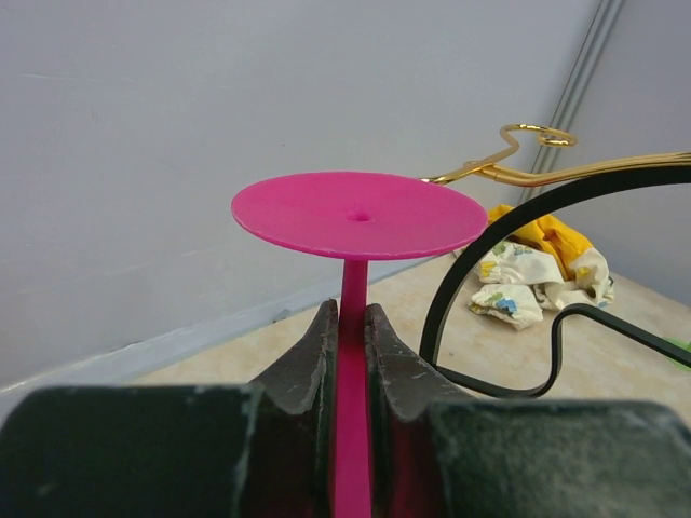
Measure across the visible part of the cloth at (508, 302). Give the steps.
Physical size ≈ 8.4 cm
Edges: (480, 291), (542, 315)
Apparent size = √((542 - 480)² + (315 - 291)²) = 66 px
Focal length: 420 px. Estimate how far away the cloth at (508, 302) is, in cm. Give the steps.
Depth = focal length × physical size / apparent size = 420 × 8.4 / 66 = 53.5 cm
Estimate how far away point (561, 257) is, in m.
0.618
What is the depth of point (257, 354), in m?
0.417
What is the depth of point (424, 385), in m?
0.078
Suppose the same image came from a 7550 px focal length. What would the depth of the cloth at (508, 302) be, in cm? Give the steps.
Depth = focal length × physical size / apparent size = 7550 × 8.4 / 66 = 960.9 cm
